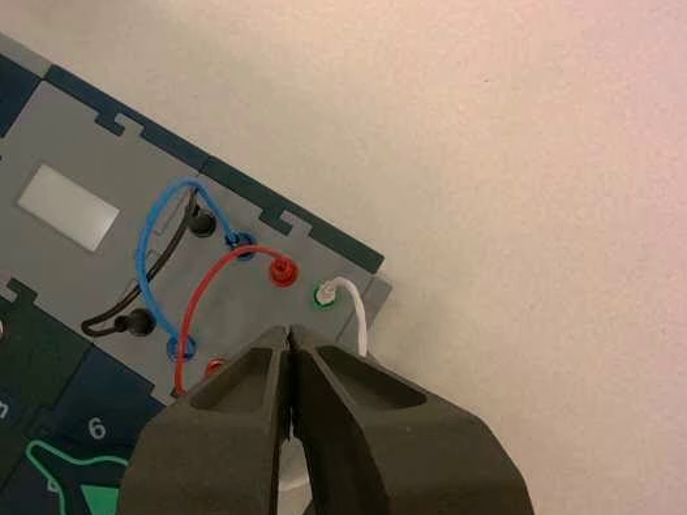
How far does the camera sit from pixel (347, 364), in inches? 4.4in
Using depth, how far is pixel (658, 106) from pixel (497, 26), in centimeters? 11.4cm
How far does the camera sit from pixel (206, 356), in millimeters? 258mm
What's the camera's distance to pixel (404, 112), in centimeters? 37.1cm
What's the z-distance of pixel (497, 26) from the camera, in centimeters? 38.4cm
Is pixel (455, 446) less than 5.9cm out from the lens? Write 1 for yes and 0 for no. 0
